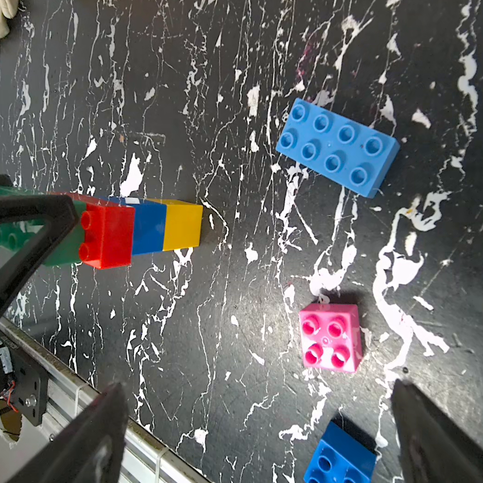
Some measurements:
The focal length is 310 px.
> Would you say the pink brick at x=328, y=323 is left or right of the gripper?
Right
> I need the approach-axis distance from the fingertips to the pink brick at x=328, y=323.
7.1 centimeters
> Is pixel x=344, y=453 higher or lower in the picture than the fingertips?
Lower
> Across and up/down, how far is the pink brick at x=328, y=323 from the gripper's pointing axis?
Right 3.6 centimeters, then down 3.9 centimeters
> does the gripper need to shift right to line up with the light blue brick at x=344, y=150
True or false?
True
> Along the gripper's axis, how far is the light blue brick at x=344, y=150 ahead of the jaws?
10.8 centimeters
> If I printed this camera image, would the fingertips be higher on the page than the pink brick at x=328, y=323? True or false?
False
